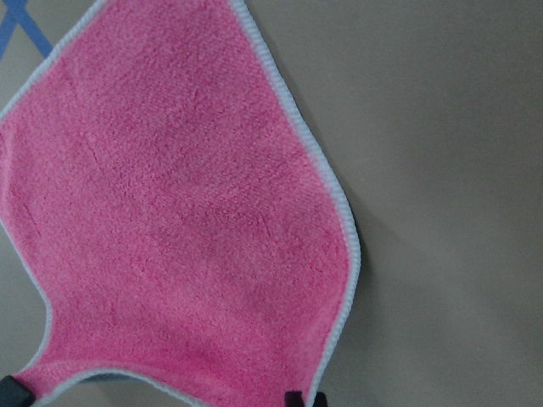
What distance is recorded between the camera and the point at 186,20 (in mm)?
184

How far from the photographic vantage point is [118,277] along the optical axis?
24.5cm

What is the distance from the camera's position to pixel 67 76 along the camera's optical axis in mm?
225

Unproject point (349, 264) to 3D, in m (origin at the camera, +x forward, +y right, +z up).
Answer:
(0.181, 0.036, -0.029)

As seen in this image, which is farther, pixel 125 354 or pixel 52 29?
pixel 125 354

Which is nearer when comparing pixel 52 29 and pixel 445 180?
pixel 445 180

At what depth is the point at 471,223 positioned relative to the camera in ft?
0.518

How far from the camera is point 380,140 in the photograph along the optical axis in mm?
164

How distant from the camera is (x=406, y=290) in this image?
0.579ft

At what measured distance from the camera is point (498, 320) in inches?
6.44

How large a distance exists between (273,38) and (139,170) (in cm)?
10.3

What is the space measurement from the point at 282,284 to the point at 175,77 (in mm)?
117

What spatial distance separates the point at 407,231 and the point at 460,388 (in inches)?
3.08

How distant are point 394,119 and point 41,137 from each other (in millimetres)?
211

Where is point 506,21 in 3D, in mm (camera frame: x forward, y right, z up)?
(135, 82, 63)

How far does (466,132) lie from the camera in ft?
0.491

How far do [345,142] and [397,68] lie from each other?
3.6 cm

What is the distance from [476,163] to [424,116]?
0.088 ft

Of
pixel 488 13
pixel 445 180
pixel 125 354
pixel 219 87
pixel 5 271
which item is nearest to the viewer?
pixel 488 13

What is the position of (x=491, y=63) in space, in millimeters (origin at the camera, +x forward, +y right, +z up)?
(140, 79, 50)

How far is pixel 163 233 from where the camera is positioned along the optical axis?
0.221 m

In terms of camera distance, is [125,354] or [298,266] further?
[125,354]

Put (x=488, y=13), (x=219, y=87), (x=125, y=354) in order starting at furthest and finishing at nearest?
(x=125, y=354), (x=219, y=87), (x=488, y=13)
